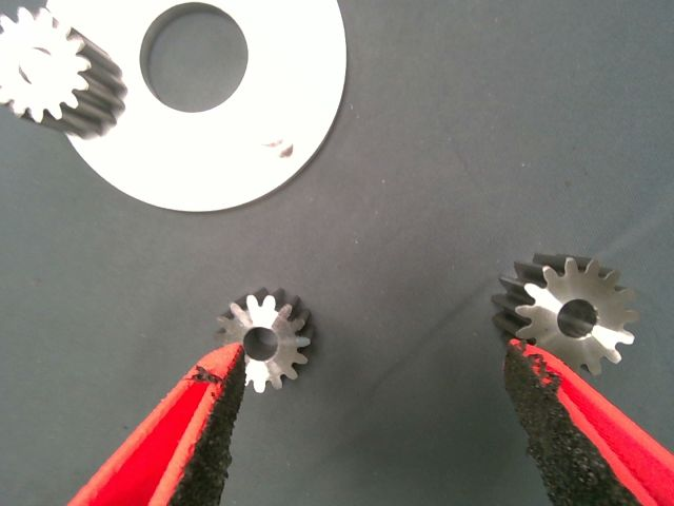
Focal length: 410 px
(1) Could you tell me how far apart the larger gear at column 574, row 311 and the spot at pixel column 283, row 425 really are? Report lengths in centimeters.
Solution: About 14.3 cm, straight-line.
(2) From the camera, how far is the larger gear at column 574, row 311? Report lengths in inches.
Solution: Estimated at 6.6 in.
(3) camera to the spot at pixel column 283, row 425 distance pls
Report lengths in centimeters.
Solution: 19.8 cm from the camera.
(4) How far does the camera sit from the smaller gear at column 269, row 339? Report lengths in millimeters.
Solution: 190 mm from the camera.
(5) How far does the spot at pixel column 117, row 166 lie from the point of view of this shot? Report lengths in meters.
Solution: Approximately 0.187 m.
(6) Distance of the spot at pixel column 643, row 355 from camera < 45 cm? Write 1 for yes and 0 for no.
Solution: 1
